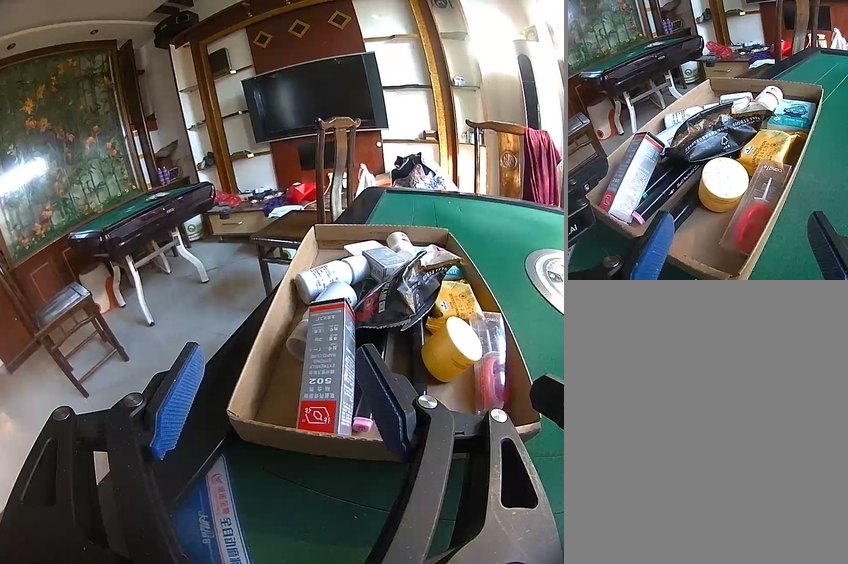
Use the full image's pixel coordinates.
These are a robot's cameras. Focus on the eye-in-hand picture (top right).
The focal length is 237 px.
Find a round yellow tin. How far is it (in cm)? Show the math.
Location: (723, 183)
Edge pixels: (713, 211), (732, 159)
Apparent size = √((732 − 713)² + (211 − 159)²) = 55 px
Actual size ≈ 5.0 cm
Distance from the camera = focal length × actual size ÷ apparent size = 237 × 5.0 ÷ 55 = 21.5 cm
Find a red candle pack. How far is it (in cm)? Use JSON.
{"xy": [758, 210], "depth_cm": 18.9}
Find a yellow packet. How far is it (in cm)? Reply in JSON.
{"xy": [770, 147], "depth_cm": 24.3}
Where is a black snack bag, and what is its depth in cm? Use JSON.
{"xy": [716, 137], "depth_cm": 24.3}
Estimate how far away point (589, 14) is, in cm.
209.7
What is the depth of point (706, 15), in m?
2.666
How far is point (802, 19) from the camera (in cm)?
99.3
